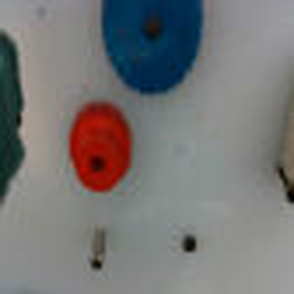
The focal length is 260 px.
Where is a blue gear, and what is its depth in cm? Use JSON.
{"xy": [148, 64], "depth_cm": 24.4}
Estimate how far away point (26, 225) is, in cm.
35.7
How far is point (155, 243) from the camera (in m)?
0.339
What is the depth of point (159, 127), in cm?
29.2
